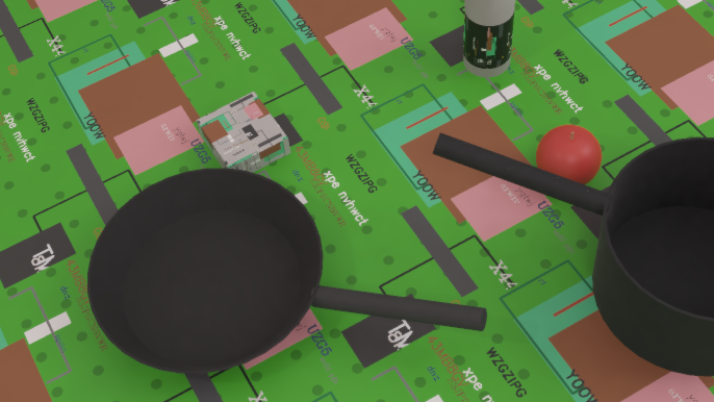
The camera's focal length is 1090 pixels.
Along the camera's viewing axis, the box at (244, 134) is 1.207 meters out.
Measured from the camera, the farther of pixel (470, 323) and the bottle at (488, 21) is the bottle at (488, 21).
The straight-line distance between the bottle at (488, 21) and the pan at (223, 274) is 0.395 meters.
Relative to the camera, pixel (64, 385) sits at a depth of 1.082 meters.
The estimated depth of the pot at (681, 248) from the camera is 1.121 meters.
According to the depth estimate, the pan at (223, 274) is 1.138 meters from the camera.
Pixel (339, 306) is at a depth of 1.064 meters.
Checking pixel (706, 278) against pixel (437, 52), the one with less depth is pixel (706, 278).
